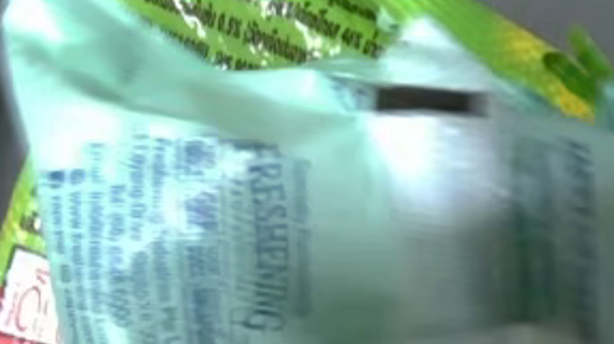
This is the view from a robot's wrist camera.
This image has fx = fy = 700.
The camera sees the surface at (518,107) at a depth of 8 cm.
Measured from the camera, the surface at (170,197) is 8 cm away.
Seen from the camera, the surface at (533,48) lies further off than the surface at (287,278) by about 3 cm.
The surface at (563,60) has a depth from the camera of 10 cm.
